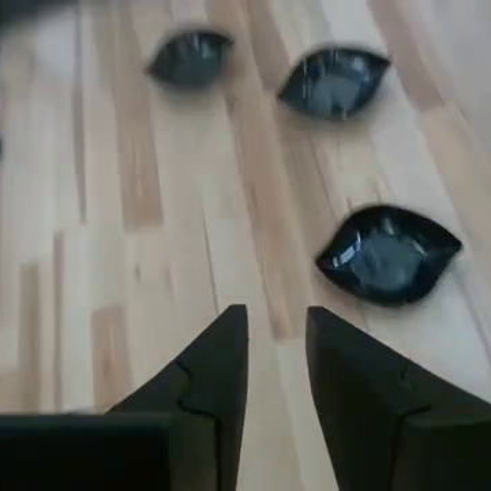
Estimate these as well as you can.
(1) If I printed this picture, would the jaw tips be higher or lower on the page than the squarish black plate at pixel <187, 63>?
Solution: Lower
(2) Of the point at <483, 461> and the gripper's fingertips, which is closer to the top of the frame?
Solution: The gripper's fingertips
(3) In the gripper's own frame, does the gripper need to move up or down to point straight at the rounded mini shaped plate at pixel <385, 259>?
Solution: down
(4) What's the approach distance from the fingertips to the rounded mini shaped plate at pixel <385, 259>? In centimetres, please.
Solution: 23
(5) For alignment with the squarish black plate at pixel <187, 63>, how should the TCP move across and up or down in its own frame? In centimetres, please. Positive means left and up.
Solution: [6, 7]
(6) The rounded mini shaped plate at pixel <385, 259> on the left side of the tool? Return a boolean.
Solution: False
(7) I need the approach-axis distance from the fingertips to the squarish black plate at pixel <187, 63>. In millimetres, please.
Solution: 431
